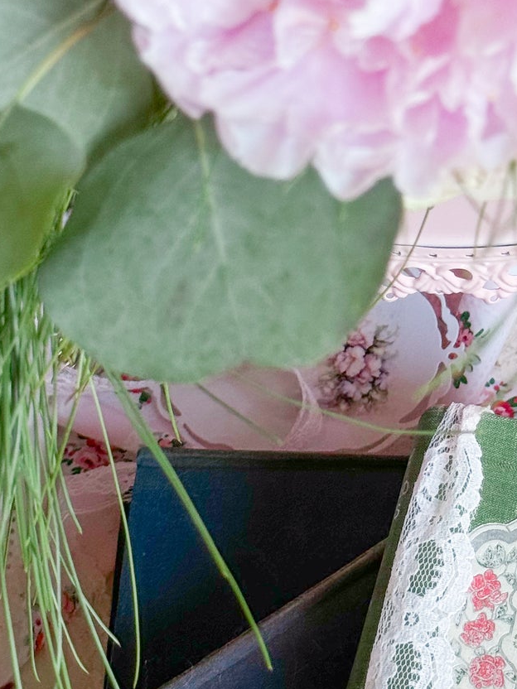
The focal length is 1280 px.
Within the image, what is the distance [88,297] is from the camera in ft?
0.67

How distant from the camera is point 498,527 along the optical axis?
44 cm

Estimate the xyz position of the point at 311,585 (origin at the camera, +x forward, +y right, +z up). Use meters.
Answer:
(0.50, 0.02, -0.09)

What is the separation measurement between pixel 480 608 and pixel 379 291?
0.81 ft

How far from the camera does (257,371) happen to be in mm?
523

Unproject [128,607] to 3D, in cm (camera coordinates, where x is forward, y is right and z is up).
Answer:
(49, -5, -10)

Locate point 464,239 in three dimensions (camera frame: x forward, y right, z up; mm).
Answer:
(359, 58, 30)

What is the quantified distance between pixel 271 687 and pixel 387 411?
14cm

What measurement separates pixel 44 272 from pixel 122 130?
0.03 metres

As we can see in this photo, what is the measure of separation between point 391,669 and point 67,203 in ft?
0.73

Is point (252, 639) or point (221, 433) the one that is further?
point (221, 433)

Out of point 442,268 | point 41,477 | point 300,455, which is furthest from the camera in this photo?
point 300,455

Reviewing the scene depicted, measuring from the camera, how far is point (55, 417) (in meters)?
0.33

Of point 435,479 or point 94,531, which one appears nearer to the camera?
point 435,479

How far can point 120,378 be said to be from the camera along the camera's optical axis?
32 centimetres

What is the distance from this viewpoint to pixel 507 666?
0.43 metres

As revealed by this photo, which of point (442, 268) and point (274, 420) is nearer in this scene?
point (442, 268)

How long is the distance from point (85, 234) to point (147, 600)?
0.31 meters

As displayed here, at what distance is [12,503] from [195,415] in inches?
8.6

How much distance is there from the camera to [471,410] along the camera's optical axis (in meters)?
0.45

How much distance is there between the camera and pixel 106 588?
1.81ft

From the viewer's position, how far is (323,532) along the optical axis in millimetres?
500

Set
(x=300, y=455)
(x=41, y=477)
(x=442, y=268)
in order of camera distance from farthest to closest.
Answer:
(x=300, y=455) > (x=442, y=268) > (x=41, y=477)
